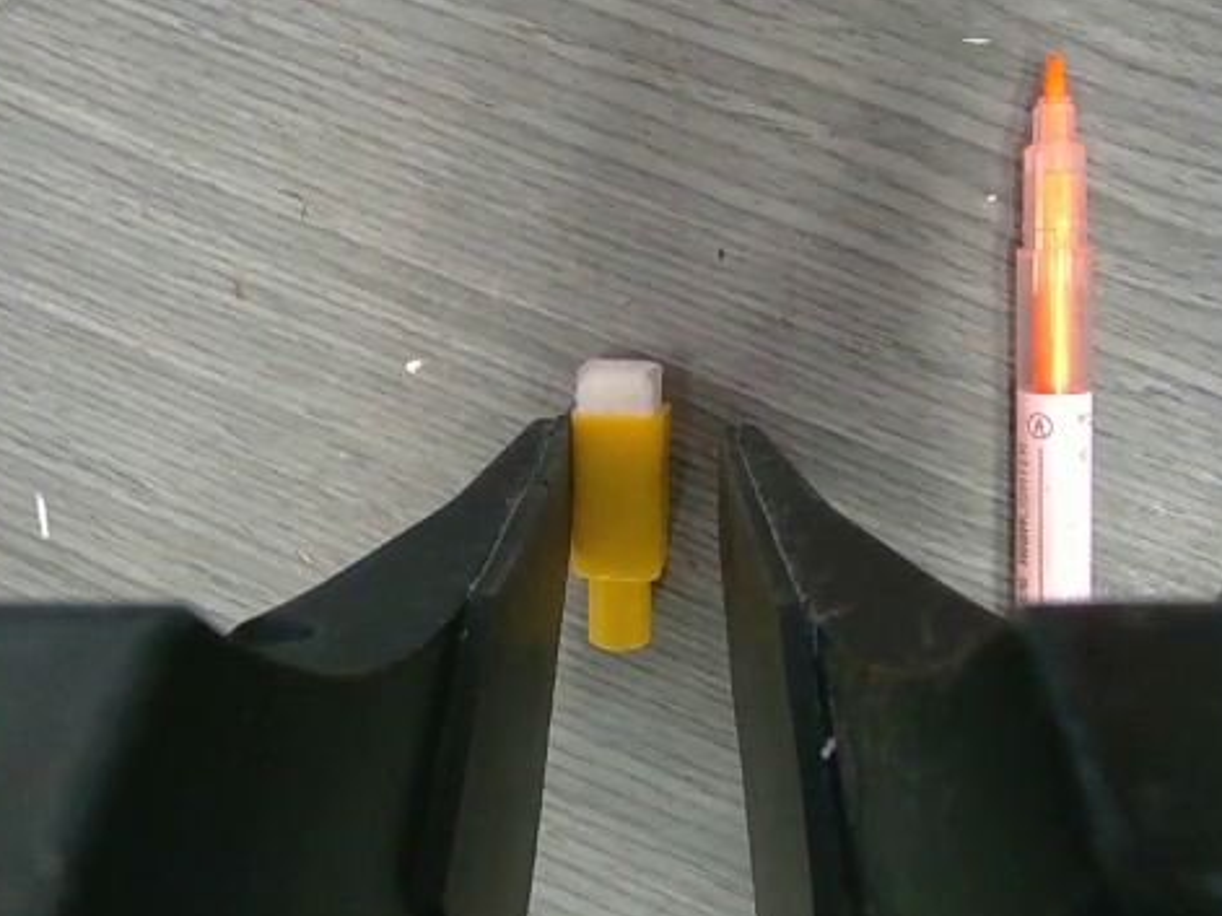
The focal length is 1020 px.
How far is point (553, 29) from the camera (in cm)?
14.9
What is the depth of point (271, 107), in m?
0.155
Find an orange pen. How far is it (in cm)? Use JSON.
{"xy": [1052, 390], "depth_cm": 13.8}
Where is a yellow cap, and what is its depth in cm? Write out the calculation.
Position in the image: (621, 499)
Endpoints: (621, 359), (621, 652)
Apparent size = 652 - 359 = 293 px
Actual size ≈ 4.3 cm
Depth = focal length × actual size / apparent size = 1020 × 4.3 / 293 = 15.0 cm
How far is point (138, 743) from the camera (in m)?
0.032
